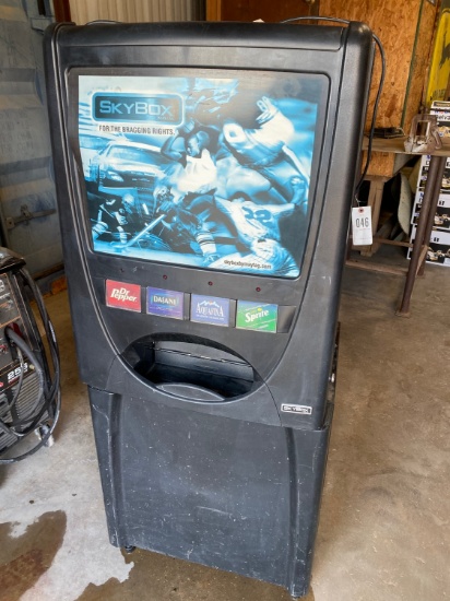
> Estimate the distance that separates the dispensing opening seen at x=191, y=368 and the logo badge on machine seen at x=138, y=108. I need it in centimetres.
Roughly 64 centimetres.
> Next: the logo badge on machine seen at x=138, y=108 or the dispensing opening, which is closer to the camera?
The logo badge on machine.
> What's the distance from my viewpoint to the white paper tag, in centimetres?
Roughly 203 centimetres.
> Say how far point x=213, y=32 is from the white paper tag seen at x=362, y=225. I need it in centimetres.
Roughly 83 centimetres.
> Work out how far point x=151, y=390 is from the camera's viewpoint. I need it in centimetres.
Roughly 171 centimetres.
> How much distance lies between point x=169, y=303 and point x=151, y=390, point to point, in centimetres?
Roughly 25 centimetres.
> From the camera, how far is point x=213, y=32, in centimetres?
Roughly 137 centimetres.
